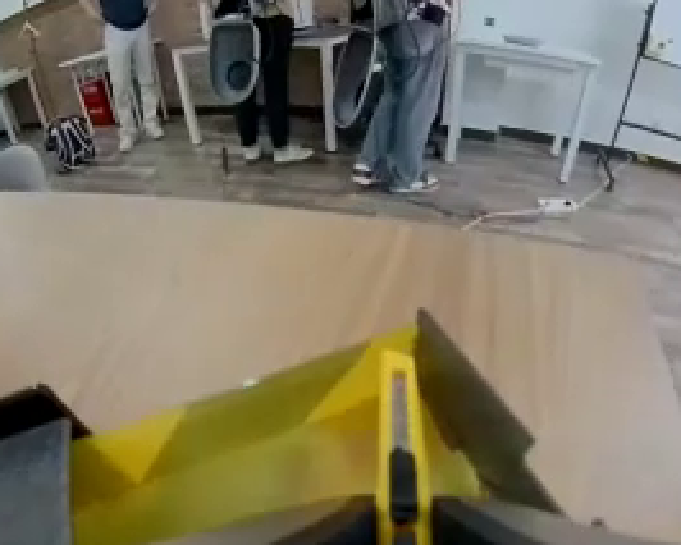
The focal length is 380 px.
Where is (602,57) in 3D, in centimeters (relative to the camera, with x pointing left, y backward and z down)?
(-186.4, -229.2, -164.8)

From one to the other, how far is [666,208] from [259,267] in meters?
2.773

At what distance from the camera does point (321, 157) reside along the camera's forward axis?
102.11 inches

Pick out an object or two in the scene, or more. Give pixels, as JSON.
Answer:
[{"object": "slim yellow plastic utility knife", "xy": [392, 423]}]

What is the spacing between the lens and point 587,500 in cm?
14.9

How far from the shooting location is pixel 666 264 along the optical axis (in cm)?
153.3

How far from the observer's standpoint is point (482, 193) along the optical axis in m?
2.129

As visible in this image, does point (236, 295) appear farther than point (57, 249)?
No

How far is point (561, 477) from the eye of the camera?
0.161 meters

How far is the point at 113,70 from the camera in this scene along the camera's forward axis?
278.9 centimetres

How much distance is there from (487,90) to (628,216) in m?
1.377

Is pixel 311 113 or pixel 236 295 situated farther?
pixel 311 113

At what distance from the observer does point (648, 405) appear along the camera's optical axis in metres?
0.184

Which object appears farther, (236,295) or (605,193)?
(605,193)

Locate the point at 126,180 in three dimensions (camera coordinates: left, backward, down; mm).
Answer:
(1485, -2568, -648)

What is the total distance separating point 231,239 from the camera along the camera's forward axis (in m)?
0.340

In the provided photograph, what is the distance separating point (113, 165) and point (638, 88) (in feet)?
13.126

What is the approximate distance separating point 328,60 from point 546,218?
164.2cm
